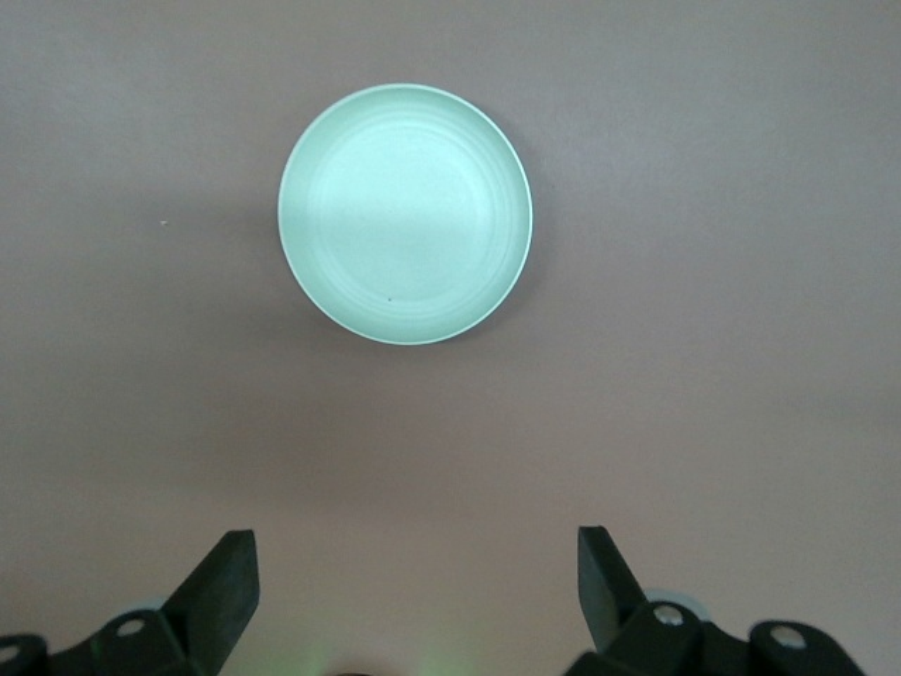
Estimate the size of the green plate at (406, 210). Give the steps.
Actual size ≈ 22.5 cm
Edge pixels: (405, 85), (405, 344)
Size in pixels = 344 - 85 = 259 px
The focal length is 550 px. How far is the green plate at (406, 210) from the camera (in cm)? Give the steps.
Depth = focal length · actual size / size in pixels = 550 · 22.5 / 259 = 47.8 cm
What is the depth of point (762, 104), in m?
0.459
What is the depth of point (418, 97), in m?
0.460
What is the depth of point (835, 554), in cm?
57.2
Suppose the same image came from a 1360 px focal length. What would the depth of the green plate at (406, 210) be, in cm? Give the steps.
Depth = focal length · actual size / size in pixels = 1360 · 22.5 / 259 = 118.1 cm
